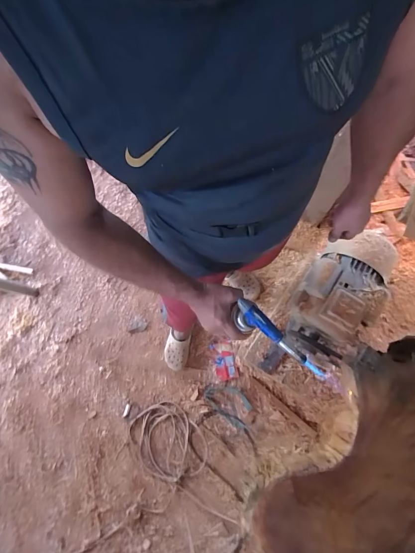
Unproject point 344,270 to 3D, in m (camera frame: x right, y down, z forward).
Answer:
(0.496, -0.021, 1.070)

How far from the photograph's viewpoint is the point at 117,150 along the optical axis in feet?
0.849

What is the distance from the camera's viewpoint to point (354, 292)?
3.357 feet

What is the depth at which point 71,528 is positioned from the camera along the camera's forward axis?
1220 millimetres

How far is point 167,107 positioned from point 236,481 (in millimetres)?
1439

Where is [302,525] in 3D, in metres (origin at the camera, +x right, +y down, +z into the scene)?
(0.155, 0.409, 0.483)

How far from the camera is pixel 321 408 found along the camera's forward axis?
1.251 meters

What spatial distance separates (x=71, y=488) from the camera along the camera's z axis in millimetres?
1265

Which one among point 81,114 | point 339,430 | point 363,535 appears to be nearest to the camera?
point 81,114

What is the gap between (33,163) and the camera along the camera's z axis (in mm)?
299

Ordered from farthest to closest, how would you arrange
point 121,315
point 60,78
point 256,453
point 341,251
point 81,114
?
1. point 121,315
2. point 256,453
3. point 341,251
4. point 81,114
5. point 60,78

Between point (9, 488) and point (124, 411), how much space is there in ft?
1.825

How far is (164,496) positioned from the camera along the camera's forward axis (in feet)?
4.121

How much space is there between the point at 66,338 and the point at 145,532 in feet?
2.915

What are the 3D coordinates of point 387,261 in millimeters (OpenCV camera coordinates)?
(648, -55, 1059)

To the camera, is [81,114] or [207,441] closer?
[81,114]

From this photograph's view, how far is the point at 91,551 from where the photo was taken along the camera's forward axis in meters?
1.208

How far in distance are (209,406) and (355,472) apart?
0.900 metres

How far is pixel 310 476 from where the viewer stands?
51.0 cm

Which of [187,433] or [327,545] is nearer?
[327,545]

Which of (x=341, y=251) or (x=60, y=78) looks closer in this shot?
(x=60, y=78)

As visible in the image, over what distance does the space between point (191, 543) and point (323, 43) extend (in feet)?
5.279

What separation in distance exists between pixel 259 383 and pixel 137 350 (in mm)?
587
